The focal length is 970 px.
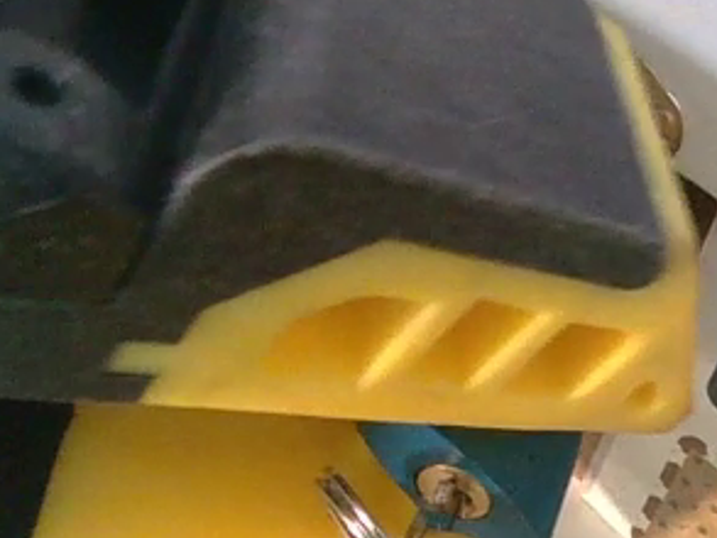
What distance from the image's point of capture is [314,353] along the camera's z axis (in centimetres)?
6.7

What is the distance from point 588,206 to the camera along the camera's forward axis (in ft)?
0.203

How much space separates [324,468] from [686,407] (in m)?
0.037

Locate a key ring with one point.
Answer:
(368,529)

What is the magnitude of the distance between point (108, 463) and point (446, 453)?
34 mm

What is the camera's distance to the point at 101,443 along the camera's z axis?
0.093 m

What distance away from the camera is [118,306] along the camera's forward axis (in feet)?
0.181

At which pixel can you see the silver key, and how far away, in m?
(444, 497), 0.103 m

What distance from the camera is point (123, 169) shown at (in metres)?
0.050

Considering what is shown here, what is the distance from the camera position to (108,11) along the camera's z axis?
0.207 ft

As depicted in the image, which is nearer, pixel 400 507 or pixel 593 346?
pixel 593 346

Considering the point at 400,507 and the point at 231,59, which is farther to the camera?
the point at 400,507

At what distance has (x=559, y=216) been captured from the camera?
0.060 metres

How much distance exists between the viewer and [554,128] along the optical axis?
2.61 inches

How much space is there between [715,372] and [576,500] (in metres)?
0.041

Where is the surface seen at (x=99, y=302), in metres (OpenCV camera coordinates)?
(-0.014, 0.002, 0.054)

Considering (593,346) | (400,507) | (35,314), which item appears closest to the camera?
(35,314)

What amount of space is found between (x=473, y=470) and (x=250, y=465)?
23mm

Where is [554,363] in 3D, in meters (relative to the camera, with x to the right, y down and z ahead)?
(0.016, 0.008, 0.079)
